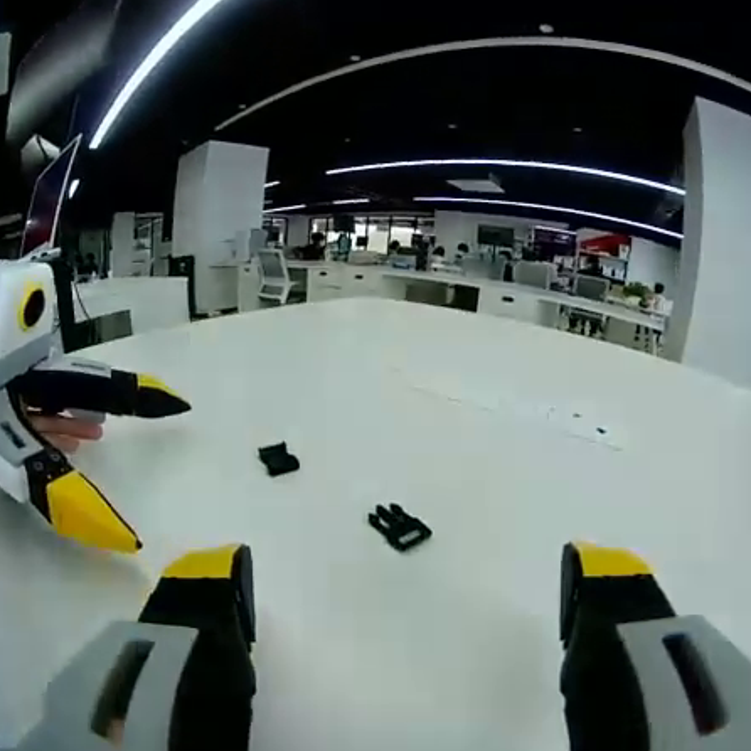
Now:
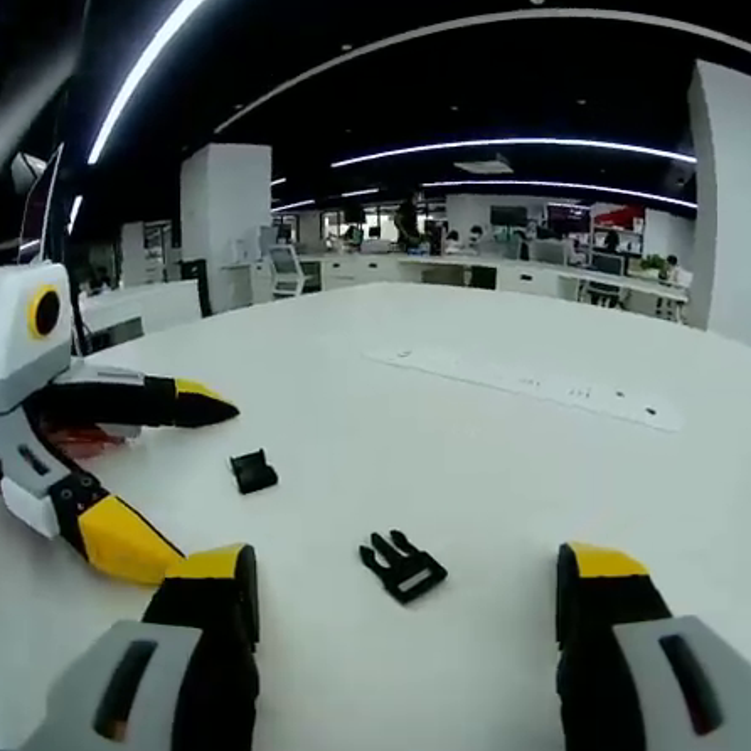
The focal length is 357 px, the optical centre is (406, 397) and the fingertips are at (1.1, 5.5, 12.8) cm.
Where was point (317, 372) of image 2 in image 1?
[310, 382]
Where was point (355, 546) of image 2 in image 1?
[362, 514]
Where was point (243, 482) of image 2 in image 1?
[273, 467]
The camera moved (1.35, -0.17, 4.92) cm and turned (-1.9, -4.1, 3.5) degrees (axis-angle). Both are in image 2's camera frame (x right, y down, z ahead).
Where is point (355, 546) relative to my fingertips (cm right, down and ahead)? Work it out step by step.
In image 1: (362, 514)
Lens distortion: too large to triangulate
Estimated depth ≈ 12.8 cm
Right of the camera ≈ -2.0 cm
Down from the camera ≈ 5.8 cm
Offset = (right, down, depth) − fingertips = (-2.0, 5.8, 12.8) − (1.1, 5.5, 12.8) = (-3.1, 0.3, 0.0) cm
Would the fingertips close on that exact spot? maybe
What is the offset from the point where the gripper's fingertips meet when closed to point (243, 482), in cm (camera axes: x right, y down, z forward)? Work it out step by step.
In image 1: (273, 467)
Lens distortion: too large to triangulate
Estimated depth ≈ 15.4 cm
Right of the camera ≈ -7.8 cm
Down from the camera ≈ 4.1 cm
Offset = (right, down, depth) − fingertips = (-7.8, 4.1, 15.4) − (1.1, 5.5, 12.8) = (-8.9, -1.4, 2.6) cm
Would the fingertips close on that exact spot? no
